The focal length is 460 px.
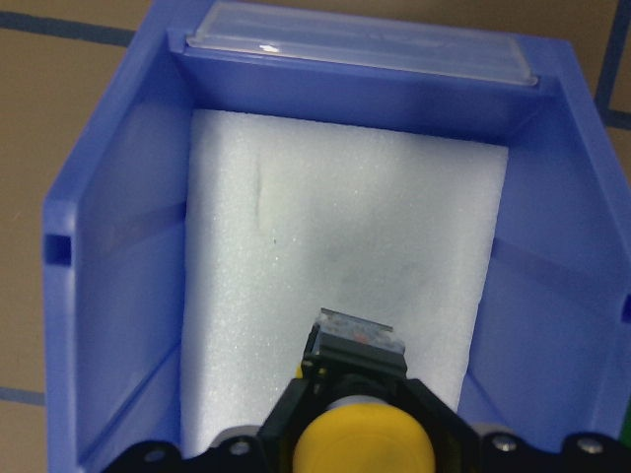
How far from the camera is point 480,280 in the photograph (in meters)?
0.260

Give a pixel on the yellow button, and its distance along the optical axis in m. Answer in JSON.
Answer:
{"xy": [362, 441], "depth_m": 0.115}

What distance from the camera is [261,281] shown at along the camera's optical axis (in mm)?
259

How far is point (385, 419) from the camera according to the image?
11.8 centimetres

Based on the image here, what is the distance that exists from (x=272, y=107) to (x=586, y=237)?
0.159 metres

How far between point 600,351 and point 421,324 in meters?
0.113

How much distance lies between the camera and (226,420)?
0.896 feet

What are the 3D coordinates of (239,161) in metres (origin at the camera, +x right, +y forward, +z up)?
(-0.043, 0.250, 0.042)

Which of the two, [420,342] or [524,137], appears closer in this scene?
[524,137]

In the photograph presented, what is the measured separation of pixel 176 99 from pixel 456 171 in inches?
5.93

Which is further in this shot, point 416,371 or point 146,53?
point 416,371

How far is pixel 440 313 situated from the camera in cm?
26.3

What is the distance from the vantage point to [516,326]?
219 mm

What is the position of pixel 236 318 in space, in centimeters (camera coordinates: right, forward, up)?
(-4.7, 26.3, -4.6)

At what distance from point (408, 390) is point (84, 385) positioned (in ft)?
0.381

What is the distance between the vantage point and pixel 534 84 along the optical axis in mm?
208

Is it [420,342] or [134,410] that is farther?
[420,342]

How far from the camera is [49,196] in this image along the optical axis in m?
0.145
